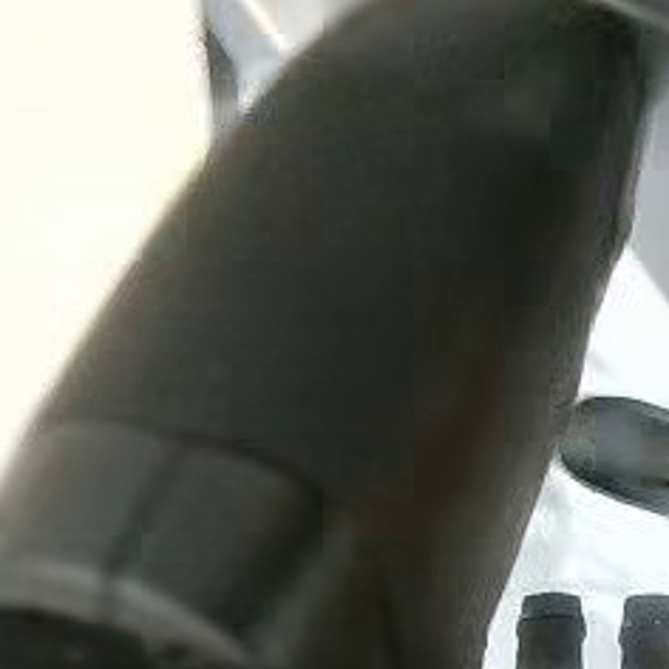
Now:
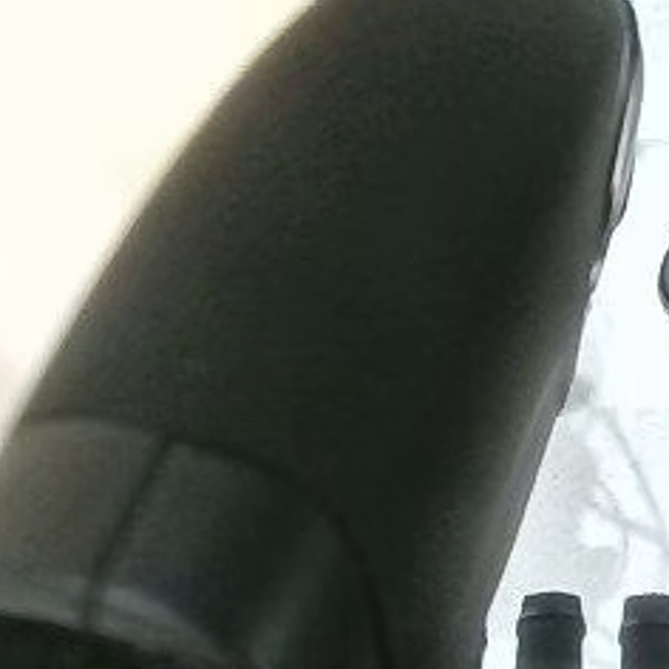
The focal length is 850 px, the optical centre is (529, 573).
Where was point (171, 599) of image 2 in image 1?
on the gripper
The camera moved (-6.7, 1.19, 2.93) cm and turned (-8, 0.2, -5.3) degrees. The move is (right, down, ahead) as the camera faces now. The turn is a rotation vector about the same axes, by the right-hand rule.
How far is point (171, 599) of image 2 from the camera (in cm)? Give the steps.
In image 1: it moves with the camera, so can't triangulate
Depth by eye ≈ 4.9 cm
